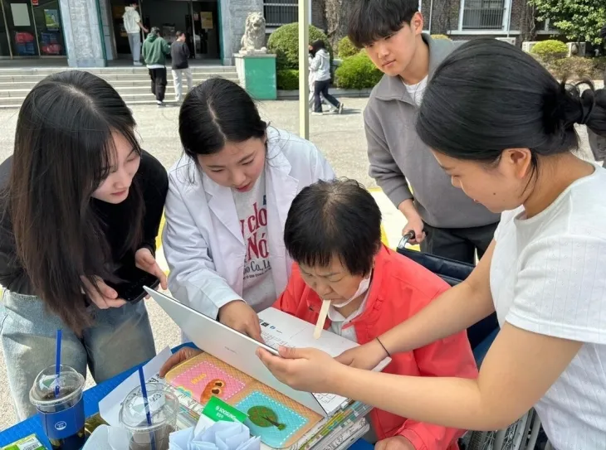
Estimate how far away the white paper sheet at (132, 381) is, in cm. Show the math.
Edge pixels: (166, 346), (109, 425)
Physical span ≈ 22.3 cm
Apparent span = √((166 − 109)² + (425 − 346)²) = 97 px
Focal length ≈ 510 px
Distance from the camera = focal length × physical span / apparent span = 510 × 22.3 / 97 = 117.2 cm
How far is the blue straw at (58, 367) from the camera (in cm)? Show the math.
Edge pixels: (59, 329), (57, 395)
Physical span ≈ 15.1 cm
Apparent span = √((59 − 57)² + (395 − 329)²) = 66 px
Distance from the camera = focal length × physical span / apparent span = 510 × 15.1 / 66 = 116.7 cm
